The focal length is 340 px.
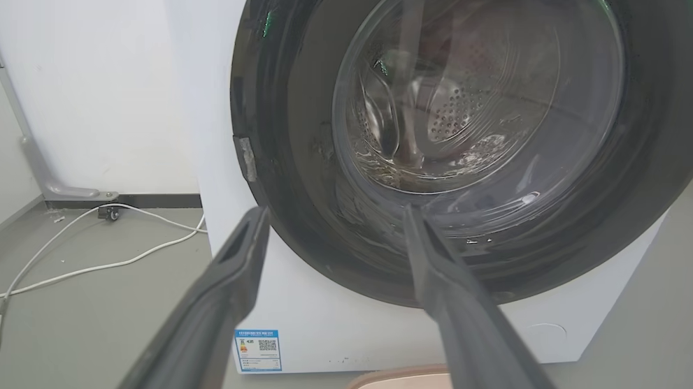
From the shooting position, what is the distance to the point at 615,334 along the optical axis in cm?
70.4

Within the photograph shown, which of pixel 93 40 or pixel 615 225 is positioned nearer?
pixel 615 225

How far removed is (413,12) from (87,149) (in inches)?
42.05

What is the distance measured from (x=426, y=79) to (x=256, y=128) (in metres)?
0.196

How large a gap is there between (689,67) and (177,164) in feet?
3.678

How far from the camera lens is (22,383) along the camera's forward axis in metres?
0.595

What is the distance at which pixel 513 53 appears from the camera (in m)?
0.372

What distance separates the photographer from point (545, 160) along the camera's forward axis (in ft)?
1.373

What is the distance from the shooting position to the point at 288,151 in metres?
0.349

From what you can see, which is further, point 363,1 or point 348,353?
point 348,353

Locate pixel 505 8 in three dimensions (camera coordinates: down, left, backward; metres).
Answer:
(-0.185, -0.157, -0.336)

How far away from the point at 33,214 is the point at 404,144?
1.213m

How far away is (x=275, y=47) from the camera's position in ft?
0.976

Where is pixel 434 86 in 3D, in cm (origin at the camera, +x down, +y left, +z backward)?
(-12.4, -10.0, -39.3)

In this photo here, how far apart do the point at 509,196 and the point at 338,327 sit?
0.314 metres

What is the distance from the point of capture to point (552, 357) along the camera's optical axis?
615 mm

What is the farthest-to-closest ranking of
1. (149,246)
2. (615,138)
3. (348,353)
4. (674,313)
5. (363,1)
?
(149,246), (674,313), (348,353), (615,138), (363,1)

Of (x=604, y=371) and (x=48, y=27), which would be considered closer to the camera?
(x=604, y=371)

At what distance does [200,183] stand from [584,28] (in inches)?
17.00

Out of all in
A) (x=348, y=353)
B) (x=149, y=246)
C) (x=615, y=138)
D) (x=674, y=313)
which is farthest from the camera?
(x=149, y=246)

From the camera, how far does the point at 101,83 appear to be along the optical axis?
2.921ft

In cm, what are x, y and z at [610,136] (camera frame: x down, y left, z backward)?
(-6.3, -28.7, -36.8)

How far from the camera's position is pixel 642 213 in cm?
38.5
